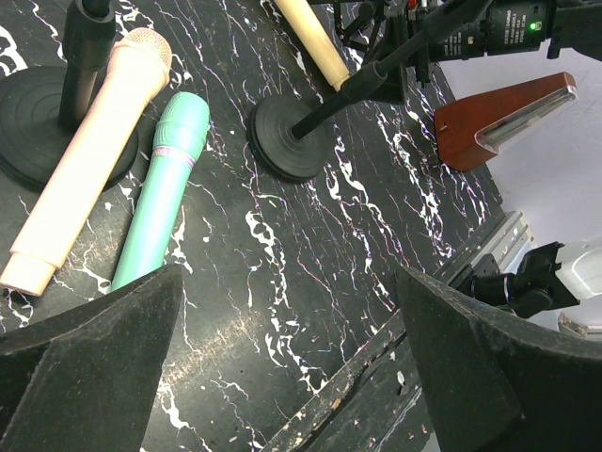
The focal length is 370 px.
Tell me how far the end effector's fingertips are from the teal-green microphone at column 181, row 136.
a: 29.9 inches
b: 8.7 inches
c: 16.1 inches
d: 55.4 inches
Answer: b
whats the distance to the round-base stand at column 295, row 160 from the gripper fingers
a: 24.0 inches
b: 11.5 inches
Answer: b
